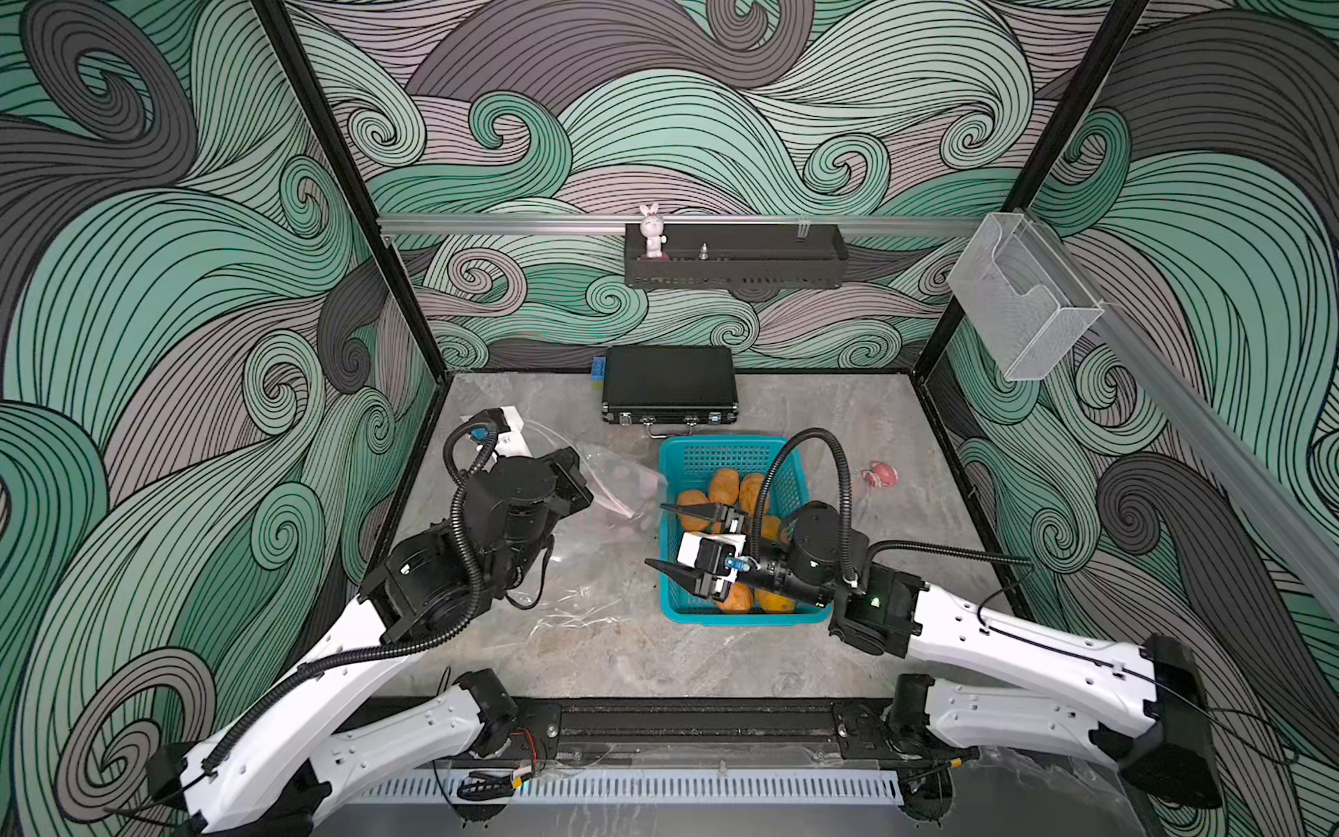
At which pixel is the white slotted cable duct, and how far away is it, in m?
(352, 790), 0.495 m
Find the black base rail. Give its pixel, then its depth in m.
(591, 728), 0.760 m
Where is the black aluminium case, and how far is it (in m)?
(633, 375), 1.166 m
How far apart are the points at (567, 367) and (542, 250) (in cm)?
30.4
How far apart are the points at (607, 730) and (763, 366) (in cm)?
85.6
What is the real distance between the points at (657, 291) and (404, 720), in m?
0.868
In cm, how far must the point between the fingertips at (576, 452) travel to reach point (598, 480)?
5.2
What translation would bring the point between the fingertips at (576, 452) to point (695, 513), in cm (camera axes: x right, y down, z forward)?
14.7, 6.4, -6.7
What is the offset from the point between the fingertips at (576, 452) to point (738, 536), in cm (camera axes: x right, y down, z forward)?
19.2, 8.6, -8.5
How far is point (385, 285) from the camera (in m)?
1.048
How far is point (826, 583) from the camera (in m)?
0.507
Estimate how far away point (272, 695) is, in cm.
38.6
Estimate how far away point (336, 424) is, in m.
0.888
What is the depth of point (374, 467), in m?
1.002
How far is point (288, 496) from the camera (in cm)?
77.9
